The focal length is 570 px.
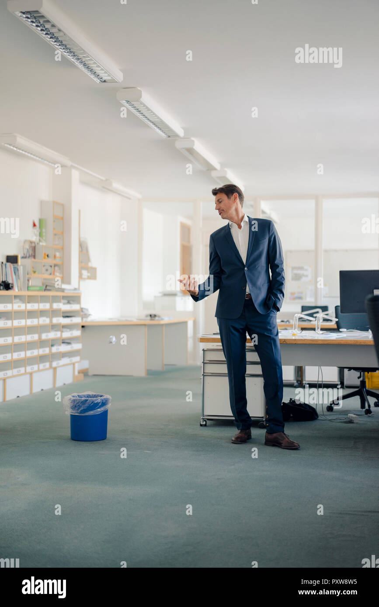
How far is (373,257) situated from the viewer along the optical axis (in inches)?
431

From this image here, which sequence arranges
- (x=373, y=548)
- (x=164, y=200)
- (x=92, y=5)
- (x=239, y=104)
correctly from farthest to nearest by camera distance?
(x=164, y=200), (x=239, y=104), (x=92, y=5), (x=373, y=548)

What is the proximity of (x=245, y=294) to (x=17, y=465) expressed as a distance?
1.77 m

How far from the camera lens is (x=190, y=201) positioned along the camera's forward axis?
10047mm

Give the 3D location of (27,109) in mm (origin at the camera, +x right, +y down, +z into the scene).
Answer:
(-1557, -1865, 5426)

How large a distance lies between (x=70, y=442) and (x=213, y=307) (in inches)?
257

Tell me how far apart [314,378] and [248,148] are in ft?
9.62

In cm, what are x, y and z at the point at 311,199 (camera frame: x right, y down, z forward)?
(210, -179, 976)

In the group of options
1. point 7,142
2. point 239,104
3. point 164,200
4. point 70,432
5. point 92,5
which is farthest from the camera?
point 164,200

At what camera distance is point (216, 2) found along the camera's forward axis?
137 inches

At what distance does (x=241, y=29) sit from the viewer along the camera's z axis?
12.5 feet

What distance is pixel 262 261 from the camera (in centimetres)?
373

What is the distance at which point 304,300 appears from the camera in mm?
10180

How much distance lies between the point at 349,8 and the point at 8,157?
4.58m

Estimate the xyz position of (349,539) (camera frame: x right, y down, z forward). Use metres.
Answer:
(0.64, 0.95, 2.26)

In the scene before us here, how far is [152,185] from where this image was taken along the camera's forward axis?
9062mm

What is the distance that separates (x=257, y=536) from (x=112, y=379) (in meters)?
5.41

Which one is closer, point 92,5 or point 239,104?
point 92,5

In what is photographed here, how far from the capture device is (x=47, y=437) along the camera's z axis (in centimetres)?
416

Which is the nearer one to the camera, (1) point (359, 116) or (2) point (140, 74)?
(2) point (140, 74)

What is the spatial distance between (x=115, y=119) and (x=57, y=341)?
2.87m

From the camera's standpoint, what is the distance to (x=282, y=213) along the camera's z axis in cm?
1099

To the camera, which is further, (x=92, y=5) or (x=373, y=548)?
(x=92, y=5)
